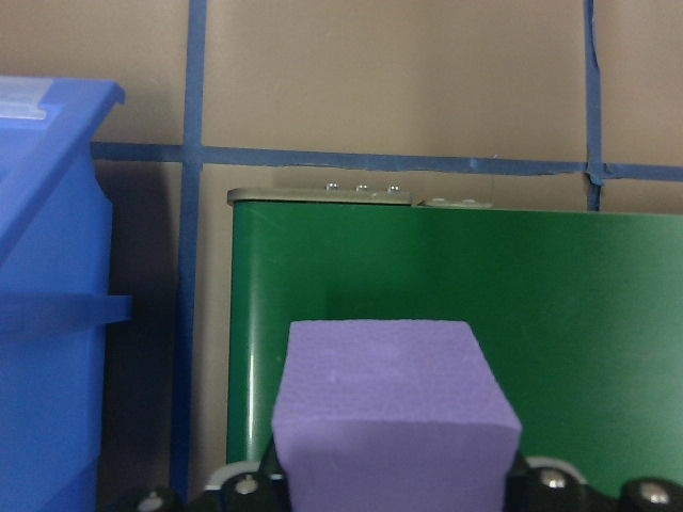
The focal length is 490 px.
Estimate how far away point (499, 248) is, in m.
0.22
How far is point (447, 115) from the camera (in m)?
0.30
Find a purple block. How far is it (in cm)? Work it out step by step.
Location: (395, 420)
Endpoints: (273, 416), (515, 416)
Span in the image = 515 − 273 = 242 px
Actual span ≈ 6.2 cm
Distance = focal length × actual span ÷ span in the image = 490 × 6.2 ÷ 242 = 12.6 cm
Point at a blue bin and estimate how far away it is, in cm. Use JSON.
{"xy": [58, 306], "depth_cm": 19.1}
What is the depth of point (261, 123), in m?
0.29
